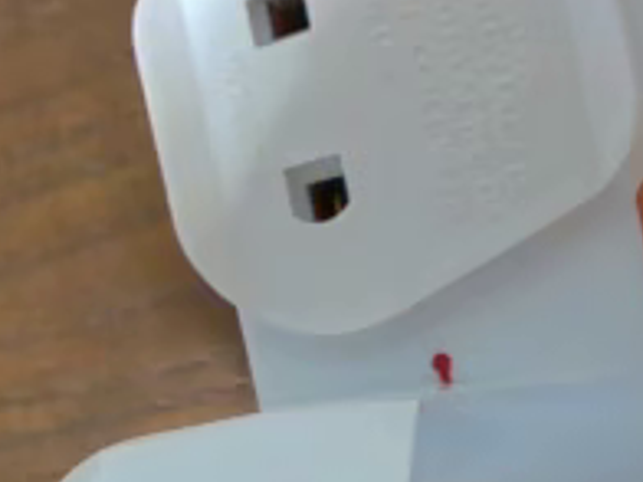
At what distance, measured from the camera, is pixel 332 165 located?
0.362 ft

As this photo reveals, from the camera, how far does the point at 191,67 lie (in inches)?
4.42

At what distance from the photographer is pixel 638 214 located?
3.95 inches

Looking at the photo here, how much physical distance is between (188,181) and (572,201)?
0.039 meters

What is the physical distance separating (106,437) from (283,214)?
0.185ft

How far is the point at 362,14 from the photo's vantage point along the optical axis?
108 mm

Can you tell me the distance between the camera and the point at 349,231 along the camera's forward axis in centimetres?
10.8

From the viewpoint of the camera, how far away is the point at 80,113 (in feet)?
0.497

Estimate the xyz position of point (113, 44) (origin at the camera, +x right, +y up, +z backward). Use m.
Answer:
(-0.029, 0.027, -0.150)

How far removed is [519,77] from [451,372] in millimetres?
29

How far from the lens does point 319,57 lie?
10.9cm

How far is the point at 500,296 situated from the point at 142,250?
0.201 ft

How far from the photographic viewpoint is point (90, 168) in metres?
0.151

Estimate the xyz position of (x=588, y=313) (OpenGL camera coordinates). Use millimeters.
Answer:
(25, -7, -102)

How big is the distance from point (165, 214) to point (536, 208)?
6.2cm

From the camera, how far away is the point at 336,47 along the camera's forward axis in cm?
10.9

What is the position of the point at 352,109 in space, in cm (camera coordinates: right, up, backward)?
(0.3, 1.3, -10.8)
